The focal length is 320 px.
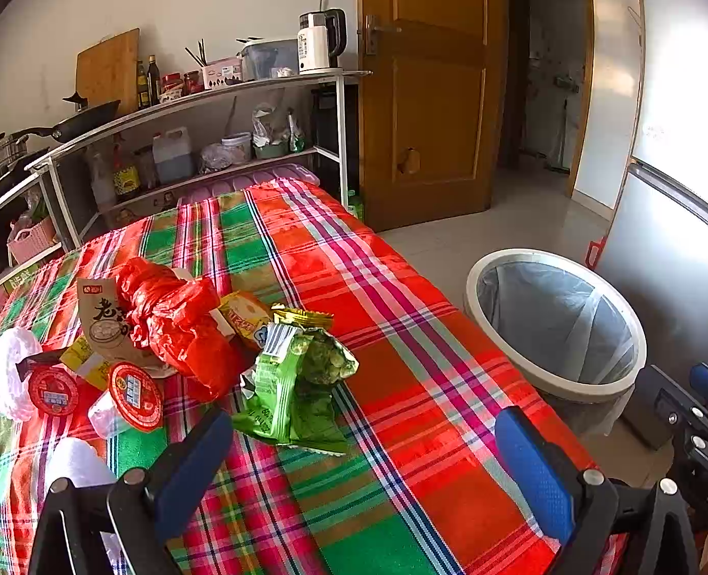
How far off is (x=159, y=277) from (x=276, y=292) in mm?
101

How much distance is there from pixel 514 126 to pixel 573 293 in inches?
109.69

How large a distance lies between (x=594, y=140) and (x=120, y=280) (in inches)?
107.21

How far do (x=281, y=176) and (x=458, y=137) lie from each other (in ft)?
2.750

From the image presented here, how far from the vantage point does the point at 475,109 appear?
4.155 ft

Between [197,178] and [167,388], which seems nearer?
[167,388]

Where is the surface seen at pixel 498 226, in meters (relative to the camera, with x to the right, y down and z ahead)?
(0.765, -0.340, 1.538)

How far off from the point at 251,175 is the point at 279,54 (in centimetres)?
52.4

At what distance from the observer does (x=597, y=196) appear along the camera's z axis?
1.845 m

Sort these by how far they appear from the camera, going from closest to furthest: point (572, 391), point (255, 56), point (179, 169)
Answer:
point (572, 391) → point (255, 56) → point (179, 169)

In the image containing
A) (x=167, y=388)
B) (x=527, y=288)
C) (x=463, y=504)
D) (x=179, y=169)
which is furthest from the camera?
(x=179, y=169)

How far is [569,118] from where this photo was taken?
2.608 meters

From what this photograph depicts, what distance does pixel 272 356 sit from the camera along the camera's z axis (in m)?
0.152

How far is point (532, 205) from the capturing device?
72.43 inches

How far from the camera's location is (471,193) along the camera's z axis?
1543mm

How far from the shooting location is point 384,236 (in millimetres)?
1412

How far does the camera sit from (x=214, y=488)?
129 mm

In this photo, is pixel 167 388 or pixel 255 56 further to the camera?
pixel 255 56

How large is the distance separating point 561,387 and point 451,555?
18.5 centimetres

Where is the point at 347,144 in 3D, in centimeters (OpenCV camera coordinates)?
(-2.9, -61.8, 125.7)

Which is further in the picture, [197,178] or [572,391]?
[197,178]

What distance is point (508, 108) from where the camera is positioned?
2.261 meters

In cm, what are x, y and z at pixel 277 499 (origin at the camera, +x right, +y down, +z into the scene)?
(-3.9, 10.4, 12.7)
